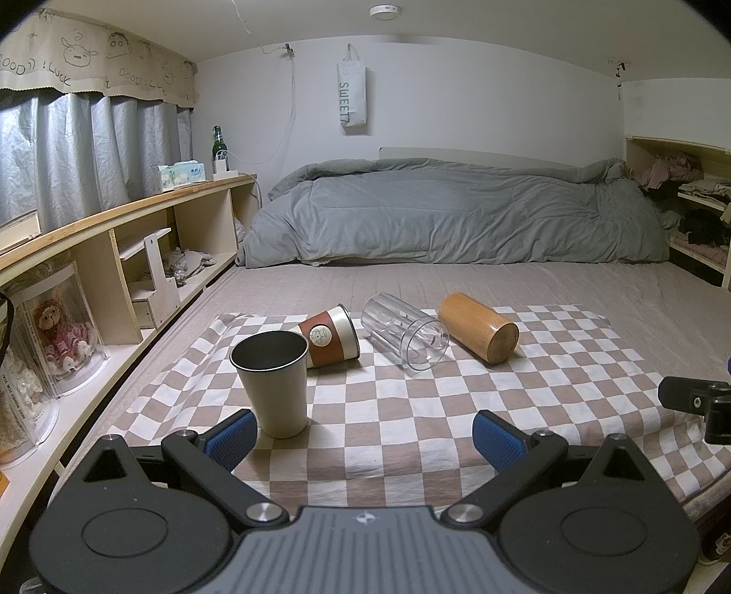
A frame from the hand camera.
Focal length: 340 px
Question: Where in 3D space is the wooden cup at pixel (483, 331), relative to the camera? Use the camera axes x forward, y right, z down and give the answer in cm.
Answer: (47.1, 17.2, -0.3)

